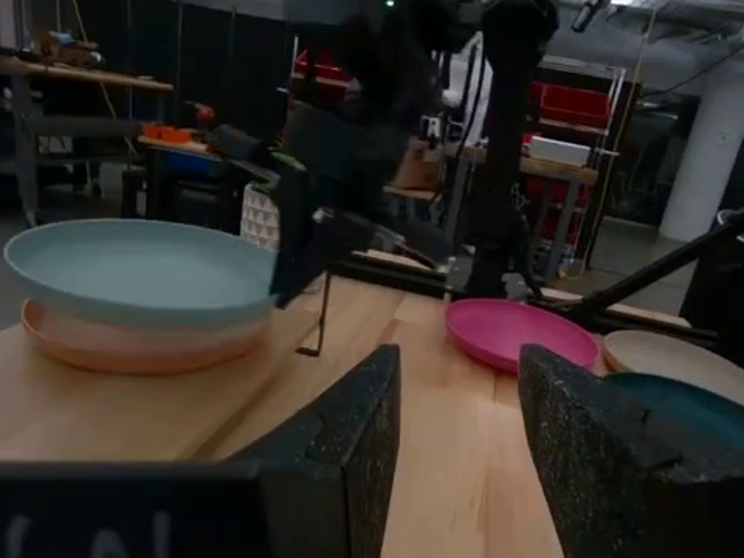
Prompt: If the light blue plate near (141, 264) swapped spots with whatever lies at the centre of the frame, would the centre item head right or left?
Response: Left.

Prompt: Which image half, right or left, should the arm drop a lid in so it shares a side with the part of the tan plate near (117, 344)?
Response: Left.

